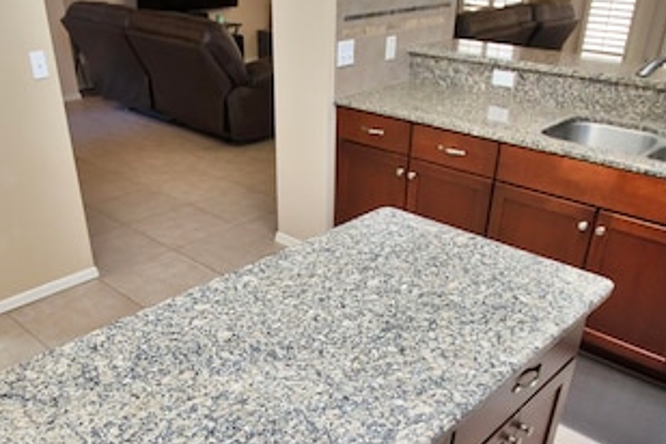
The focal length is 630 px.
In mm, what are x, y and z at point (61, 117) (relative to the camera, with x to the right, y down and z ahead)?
(-1250, -466, 2901)

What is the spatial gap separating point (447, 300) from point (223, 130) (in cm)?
433

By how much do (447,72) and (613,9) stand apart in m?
4.44

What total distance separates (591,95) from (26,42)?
7.86 feet

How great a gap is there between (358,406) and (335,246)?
629mm

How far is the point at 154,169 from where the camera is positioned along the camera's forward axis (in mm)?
4864

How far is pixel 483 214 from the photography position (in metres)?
2.76

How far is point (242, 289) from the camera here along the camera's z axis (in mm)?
1376

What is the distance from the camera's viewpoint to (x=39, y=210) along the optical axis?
9.55 ft

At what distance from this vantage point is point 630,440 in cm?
220

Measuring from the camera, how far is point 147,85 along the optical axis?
5962mm

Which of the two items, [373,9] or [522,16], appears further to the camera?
[522,16]

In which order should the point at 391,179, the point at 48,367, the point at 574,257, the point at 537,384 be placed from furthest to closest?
the point at 391,179 → the point at 574,257 → the point at 537,384 → the point at 48,367

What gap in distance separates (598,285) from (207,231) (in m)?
2.71

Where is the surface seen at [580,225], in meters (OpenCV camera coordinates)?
(0.94, 0.03, 2.47)

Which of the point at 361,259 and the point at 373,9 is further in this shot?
the point at 373,9

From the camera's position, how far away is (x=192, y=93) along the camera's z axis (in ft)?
17.8

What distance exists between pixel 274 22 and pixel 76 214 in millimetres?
1350

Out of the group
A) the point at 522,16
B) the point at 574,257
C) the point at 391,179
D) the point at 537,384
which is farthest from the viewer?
the point at 522,16

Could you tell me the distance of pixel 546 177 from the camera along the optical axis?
2519 millimetres

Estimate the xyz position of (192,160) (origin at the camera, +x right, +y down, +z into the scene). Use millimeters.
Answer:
(-1128, -468, 5065)

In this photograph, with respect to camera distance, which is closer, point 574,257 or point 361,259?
point 361,259

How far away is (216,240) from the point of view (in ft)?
12.1
